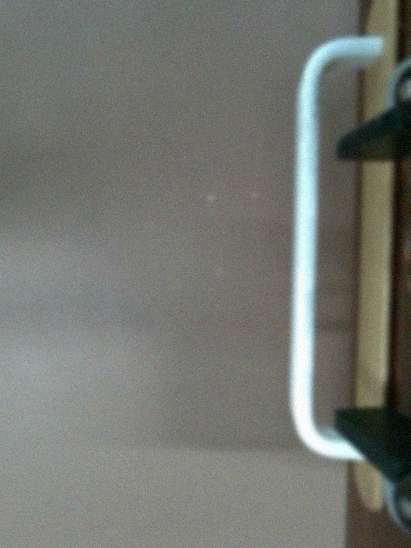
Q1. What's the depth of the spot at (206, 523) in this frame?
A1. 32.3cm

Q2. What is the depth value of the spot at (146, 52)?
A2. 30.1cm

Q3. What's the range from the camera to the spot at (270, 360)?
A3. 31.7cm

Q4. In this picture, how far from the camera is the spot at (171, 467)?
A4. 32.0cm

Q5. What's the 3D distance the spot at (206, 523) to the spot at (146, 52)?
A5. 35.8cm

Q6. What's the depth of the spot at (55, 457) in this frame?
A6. 31.7cm

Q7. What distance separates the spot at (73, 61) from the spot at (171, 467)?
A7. 31.3cm

